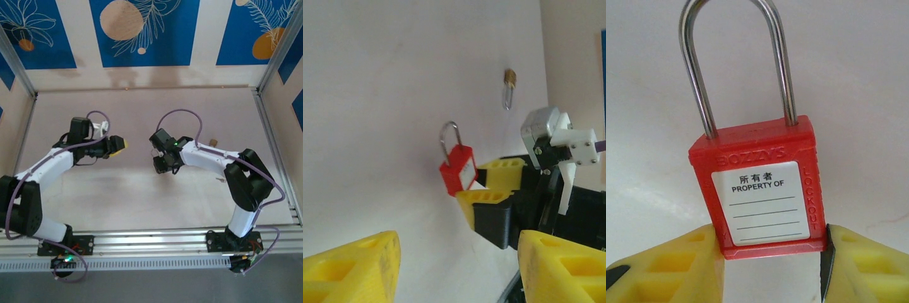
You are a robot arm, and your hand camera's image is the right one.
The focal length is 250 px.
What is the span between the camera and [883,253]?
0.07 m

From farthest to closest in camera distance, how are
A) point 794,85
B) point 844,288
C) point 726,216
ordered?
point 794,85, point 726,216, point 844,288

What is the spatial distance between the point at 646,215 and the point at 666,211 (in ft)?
0.04

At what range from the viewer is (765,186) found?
0.08 meters

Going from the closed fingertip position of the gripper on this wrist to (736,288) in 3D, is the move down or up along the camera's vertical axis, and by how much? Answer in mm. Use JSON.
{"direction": "down", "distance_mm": 45}

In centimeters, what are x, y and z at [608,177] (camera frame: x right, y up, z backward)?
(-8.2, -1.4, -13.9)

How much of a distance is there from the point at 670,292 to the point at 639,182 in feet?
0.29

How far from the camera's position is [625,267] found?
0.216 feet

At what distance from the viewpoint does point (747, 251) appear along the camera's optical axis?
87mm

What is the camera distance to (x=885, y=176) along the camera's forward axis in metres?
0.12

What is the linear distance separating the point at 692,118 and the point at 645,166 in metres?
0.04

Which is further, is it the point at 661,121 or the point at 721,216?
the point at 661,121

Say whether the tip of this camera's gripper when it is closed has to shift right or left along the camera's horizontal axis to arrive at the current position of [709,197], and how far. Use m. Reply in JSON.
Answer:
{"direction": "left", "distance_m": 0.022}

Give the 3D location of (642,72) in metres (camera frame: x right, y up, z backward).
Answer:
(-0.058, 0.040, -0.128)

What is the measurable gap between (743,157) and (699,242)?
31 millimetres

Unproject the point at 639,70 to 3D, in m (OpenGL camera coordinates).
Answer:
(-0.060, 0.041, -0.128)

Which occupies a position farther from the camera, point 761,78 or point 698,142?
point 761,78

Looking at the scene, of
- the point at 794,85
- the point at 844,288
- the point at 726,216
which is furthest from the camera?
the point at 794,85

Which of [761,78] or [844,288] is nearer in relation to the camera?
[844,288]

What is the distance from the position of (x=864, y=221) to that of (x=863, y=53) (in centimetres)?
8.5

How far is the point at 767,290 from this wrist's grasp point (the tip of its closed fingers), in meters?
0.07

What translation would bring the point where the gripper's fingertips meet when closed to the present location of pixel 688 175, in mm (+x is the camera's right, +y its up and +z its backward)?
(-43, 21, -40)

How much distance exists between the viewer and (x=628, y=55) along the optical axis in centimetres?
12.8

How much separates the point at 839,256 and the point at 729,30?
0.357 feet

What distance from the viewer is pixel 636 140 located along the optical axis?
13.4cm

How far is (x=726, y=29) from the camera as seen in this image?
0.12 m

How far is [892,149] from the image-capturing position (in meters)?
0.12
